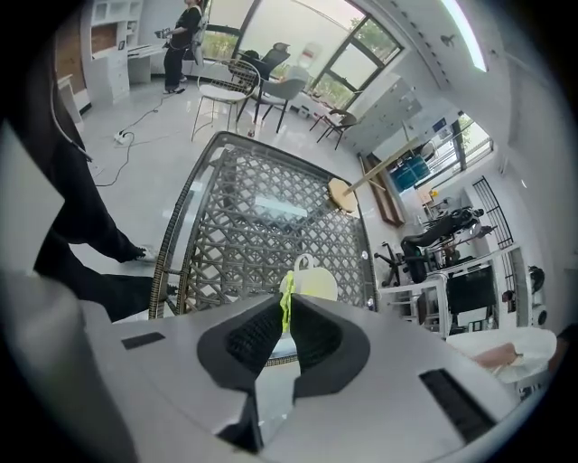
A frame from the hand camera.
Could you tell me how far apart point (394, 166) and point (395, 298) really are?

362.5 cm

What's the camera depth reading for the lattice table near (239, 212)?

30.6 cm

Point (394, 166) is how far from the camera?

316.9 cm

